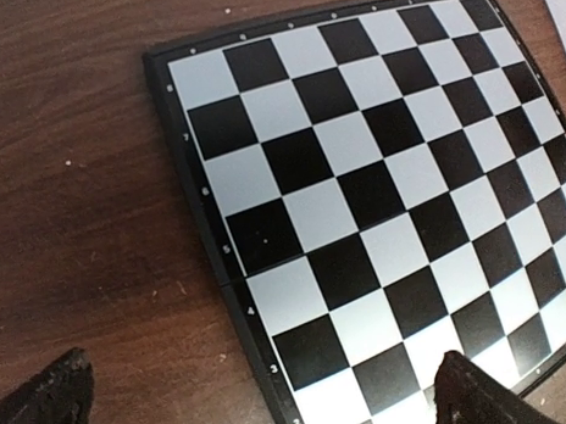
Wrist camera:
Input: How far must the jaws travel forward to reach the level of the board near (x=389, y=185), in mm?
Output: 134 millimetres
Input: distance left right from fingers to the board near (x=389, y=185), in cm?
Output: 6.9 centimetres to the right
